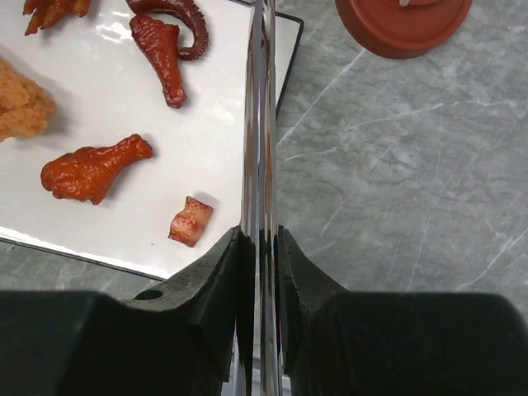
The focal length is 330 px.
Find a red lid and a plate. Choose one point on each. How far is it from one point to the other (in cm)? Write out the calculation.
Red lid: pixel (397, 29), depth ≈ 25.8 cm
Plate: pixel (87, 61), depth ≈ 23.0 cm
Gap in the image plane ≈ 23.6 cm
Depth gap = 25.8 - 23.0 = 2.8 cm
Straight-line distance = √(gap in the image plane² + depth gap²) = √(23.6² + 2.8²) = 23.8 cm
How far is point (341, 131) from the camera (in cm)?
27.4
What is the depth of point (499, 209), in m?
0.305
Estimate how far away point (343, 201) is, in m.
0.280
